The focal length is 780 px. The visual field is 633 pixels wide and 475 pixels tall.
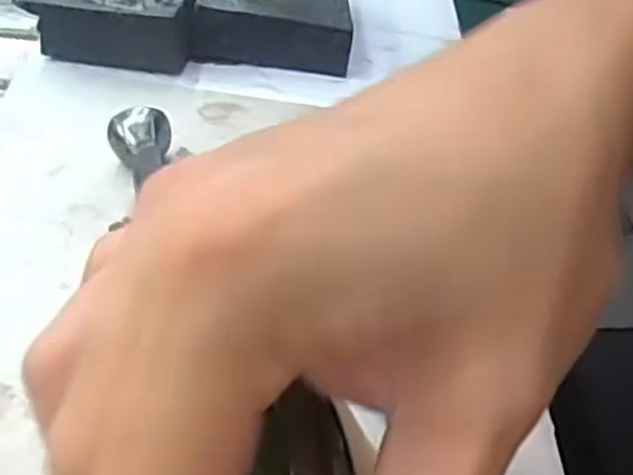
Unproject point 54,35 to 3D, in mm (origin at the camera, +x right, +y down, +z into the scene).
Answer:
(-138, -108, 425)

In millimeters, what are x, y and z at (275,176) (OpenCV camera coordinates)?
(-7, -10, 132)

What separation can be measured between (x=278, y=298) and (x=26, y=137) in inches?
11.94

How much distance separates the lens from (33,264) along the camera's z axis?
33.0 centimetres

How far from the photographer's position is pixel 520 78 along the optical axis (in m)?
0.151

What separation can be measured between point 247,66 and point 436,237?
32.8cm

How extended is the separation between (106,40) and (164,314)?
1.085 feet

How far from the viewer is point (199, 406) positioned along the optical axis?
5.07 inches

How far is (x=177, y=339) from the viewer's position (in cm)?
12.7

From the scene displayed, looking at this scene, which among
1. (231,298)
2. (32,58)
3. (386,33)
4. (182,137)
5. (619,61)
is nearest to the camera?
(231,298)

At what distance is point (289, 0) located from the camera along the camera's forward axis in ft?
1.409

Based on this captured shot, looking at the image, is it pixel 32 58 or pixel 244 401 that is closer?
pixel 244 401

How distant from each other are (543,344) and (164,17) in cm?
32.9

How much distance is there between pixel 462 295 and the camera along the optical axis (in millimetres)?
137

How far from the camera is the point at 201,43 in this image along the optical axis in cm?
43.3

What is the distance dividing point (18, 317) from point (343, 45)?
0.225 meters

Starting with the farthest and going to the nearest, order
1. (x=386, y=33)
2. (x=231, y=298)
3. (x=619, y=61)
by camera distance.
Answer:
1. (x=386, y=33)
2. (x=619, y=61)
3. (x=231, y=298)

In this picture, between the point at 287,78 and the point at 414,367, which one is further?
the point at 287,78

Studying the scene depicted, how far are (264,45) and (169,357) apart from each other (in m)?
0.334

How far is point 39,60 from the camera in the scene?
0.436m

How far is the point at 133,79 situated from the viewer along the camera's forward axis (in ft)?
1.386

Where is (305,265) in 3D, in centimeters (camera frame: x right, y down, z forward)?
(-0.2, 0.4, 12.8)

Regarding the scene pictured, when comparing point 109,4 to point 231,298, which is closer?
point 231,298
